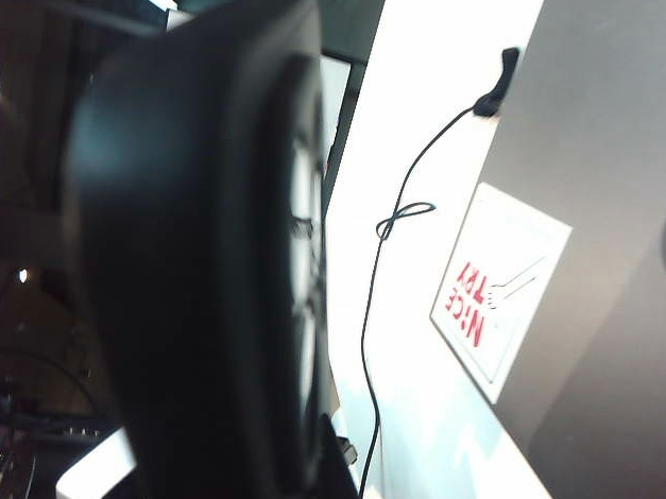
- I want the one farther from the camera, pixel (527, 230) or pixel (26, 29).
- pixel (26, 29)
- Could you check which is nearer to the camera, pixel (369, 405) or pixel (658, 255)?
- pixel (658, 255)
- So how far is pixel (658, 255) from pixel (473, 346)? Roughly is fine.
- approx. 0.12 meters
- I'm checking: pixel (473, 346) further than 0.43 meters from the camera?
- no
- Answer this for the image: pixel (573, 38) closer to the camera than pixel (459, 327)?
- yes
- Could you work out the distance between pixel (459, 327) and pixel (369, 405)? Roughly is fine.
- approx. 0.21 meters
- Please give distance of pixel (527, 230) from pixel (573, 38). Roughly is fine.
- approx. 0.09 meters
